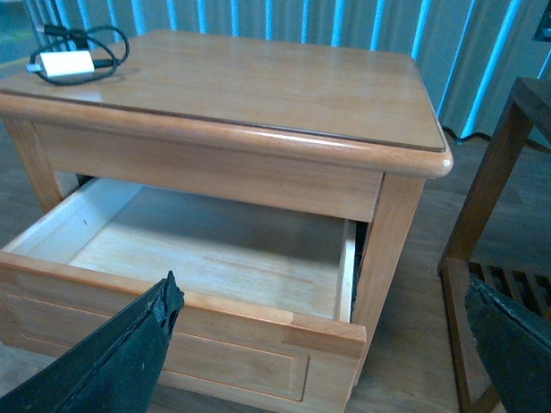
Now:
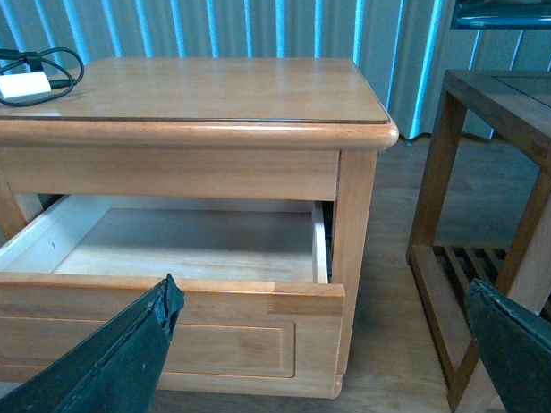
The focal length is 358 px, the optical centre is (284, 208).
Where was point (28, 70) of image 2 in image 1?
[73, 48]
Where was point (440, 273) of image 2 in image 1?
hidden
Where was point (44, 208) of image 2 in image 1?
[80, 184]
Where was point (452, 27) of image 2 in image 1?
[536, 37]
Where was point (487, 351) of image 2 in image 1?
on the gripper
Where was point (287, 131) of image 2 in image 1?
[329, 147]
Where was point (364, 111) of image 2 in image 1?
[418, 131]
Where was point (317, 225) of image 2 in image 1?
[348, 243]
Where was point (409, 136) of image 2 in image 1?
[461, 135]
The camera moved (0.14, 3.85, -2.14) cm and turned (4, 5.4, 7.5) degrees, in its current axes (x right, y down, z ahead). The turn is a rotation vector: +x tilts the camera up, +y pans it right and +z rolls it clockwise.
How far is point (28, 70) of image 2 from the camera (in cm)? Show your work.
In image 1: (73, 48)
Lens distortion: small
With the camera's turn undone = (73, 48) rotated by (-4, -5.4, -7.5) degrees = (13, 100)
Disparity in y = 100 - 70 = 30 px
Pixels from centre = 100 - 208 = -108 px
Depth = (focal length * move down - pixels from centre * move ahead) / disparity = (358 * 3.85 - (-108) * (-2.14)) / 30 = (1378.3 - 231.12) / 30 = 1147.18 / 30 = 38.2 cm
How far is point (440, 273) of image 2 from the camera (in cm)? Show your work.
In image 1: hidden, so can't triangulate
Depth by eye ~ 79.5 cm
